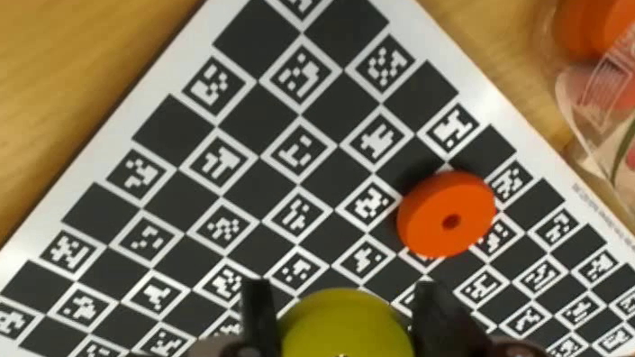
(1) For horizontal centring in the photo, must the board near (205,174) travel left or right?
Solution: right
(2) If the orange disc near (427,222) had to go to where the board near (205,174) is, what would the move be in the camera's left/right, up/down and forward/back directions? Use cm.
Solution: left by 8.2 cm, up by 1.6 cm, back by 2.0 cm
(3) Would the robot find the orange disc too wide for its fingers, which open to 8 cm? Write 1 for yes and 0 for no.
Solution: 0
